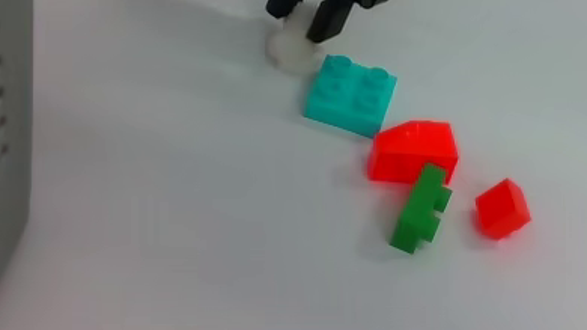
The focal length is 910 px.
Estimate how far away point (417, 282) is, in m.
0.309
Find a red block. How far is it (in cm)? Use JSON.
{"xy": [413, 145], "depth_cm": 33.6}
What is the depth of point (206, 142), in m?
0.338
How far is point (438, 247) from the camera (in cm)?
32.2
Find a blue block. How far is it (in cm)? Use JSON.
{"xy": [349, 97], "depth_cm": 35.7}
